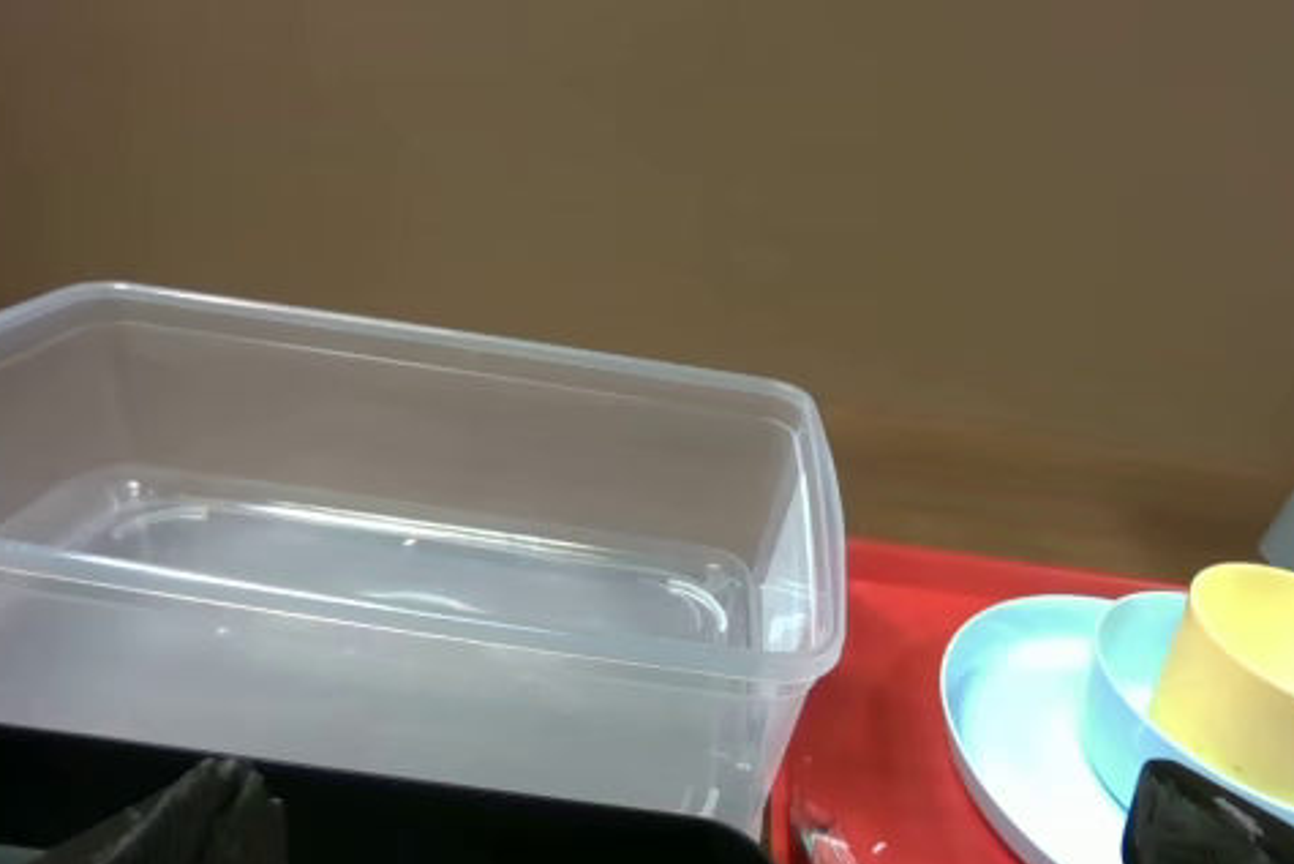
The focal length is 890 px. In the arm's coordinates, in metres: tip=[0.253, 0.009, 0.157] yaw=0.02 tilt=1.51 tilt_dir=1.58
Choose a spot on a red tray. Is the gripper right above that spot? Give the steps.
Red tray: at (870, 767)
Going straight down, the gripper lands: below the picture
Error right in the picture ≈ 0.087 m
Error up in the picture ≈ 0.171 m
Picture right, in the arm's axes = (cos(yaw), sin(yaw)) = (cos(0.02), sin(0.02)) = (1.000, 0.020)
Picture up, in the arm's axes = (-sin(yaw), cos(yaw)) = (-0.020, 1.000)
Move = error right * picture right + error up * picture up = 0.087 * (1.000, 0.020) + 0.171 * (-0.020, 1.000) = (0.084, 0.173) m
New position = tip + move = (0.253, 0.009) + (0.084, 0.173) = (0.337, 0.182) m
Distance to move = sqrt(0.084^2 + 0.173^2) = 0.192 m
Lined up (within 0.02 m)? 0.192 >= 0.02, so no
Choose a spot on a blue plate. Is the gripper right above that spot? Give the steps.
Blue plate: at (1014, 671)
Going straight down, the gripper lands: below the picture
Error right in the picture ≈ 0.160 m
Error up in the picture ≈ 0.230 m
Picture right, in the arm's axes = (cos(yaw), sin(yaw)) = (cos(0.02), sin(0.02)) = (1.000, 0.020)
Picture up, in the arm's axes = (-sin(yaw), cos(yaw)) = (-0.020, 1.000)
Move = error right * picture right + error up * picture up = 0.160 * (1.000, 0.020) + 0.230 * (-0.020, 1.000) = (0.155, 0.233) m
New position = tip + move = (0.253, 0.009) + (0.155, 0.233) = (0.408, 0.242) m
Distance to move = sqrt(0.155^2 + 0.233^2) = 0.280 m
Lined up (within 0.02 m)? 0.280 >= 0.02, so no
